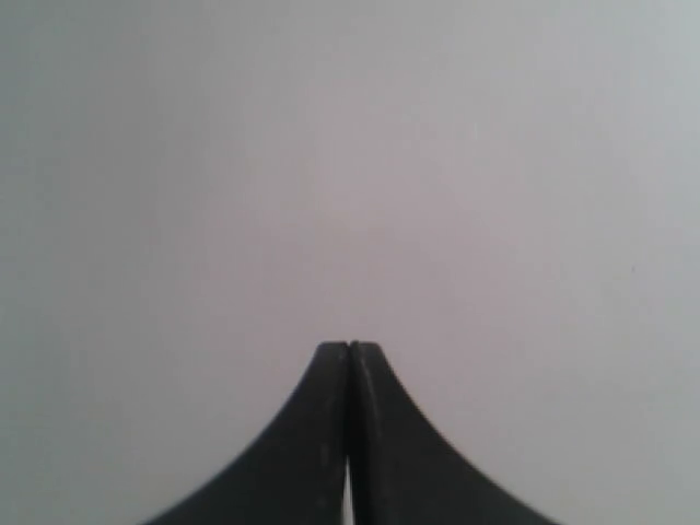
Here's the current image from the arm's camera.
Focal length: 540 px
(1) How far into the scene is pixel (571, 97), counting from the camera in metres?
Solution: 0.746
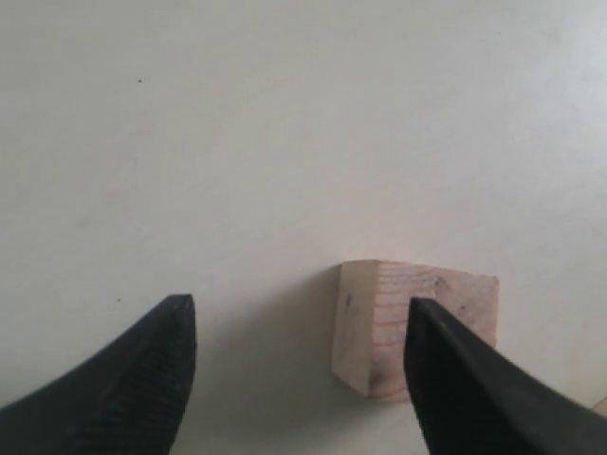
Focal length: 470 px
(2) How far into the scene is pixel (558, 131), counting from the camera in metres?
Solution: 0.200
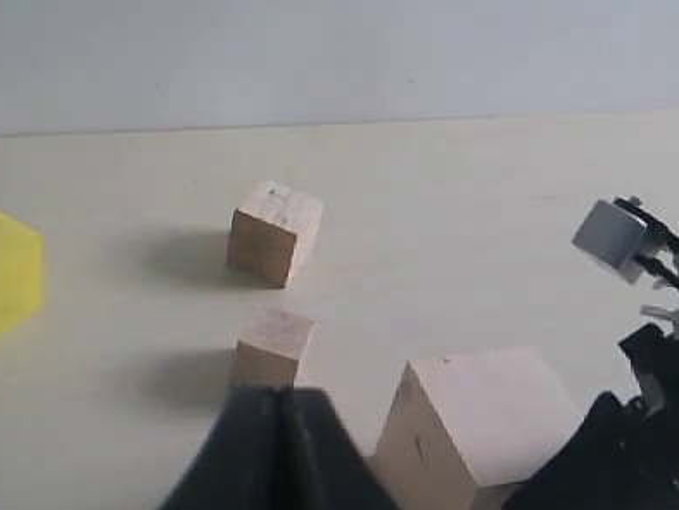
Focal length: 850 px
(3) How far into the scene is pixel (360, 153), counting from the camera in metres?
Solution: 0.767
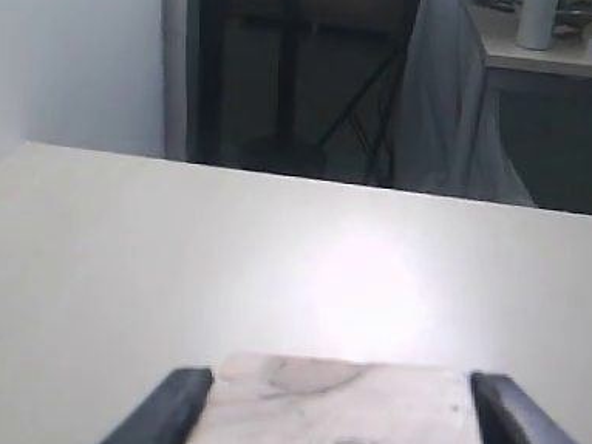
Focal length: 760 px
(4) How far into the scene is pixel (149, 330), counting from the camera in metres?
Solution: 0.607
